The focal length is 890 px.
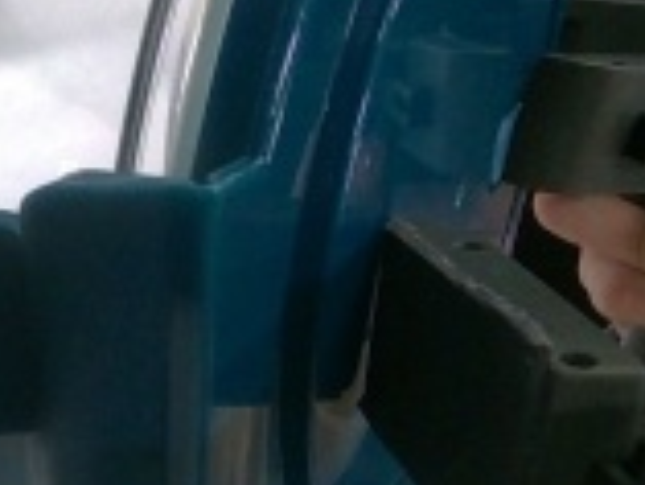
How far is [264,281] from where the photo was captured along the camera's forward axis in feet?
0.303

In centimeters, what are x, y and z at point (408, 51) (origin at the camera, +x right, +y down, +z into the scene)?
(0.9, -2.2, 10.9)

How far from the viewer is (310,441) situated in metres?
0.104

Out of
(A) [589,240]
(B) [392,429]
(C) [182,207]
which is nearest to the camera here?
(C) [182,207]

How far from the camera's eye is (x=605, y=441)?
0.086 meters

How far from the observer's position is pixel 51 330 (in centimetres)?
8.7

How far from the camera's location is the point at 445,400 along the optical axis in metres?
0.099

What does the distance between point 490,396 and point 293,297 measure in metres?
0.022

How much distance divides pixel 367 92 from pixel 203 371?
0.110 feet

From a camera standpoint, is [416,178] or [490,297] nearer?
[490,297]

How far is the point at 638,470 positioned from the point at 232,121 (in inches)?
1.93

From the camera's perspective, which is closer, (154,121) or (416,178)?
(154,121)

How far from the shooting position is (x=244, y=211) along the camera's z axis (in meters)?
0.086

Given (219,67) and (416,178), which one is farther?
(416,178)

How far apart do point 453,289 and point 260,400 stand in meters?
0.023

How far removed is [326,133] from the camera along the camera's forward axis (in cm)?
9.5

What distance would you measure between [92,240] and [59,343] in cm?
1.2

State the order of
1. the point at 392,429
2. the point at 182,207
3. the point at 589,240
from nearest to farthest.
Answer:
the point at 182,207
the point at 392,429
the point at 589,240

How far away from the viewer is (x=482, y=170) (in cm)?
16.1

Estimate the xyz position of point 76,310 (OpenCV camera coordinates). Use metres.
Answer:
(-0.024, 0.007, 0.086)

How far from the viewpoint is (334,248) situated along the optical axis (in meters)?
0.098

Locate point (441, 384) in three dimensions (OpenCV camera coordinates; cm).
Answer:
(1.2, 1.5, 9.9)
